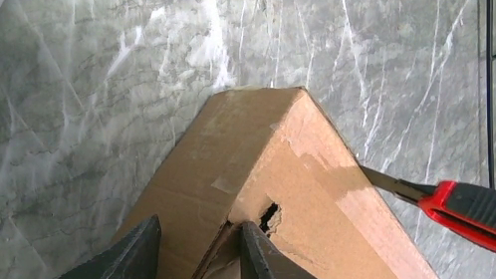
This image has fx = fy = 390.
tool tip to the red-and-black knife, distance please
No need to be exact. Answer: 4 in
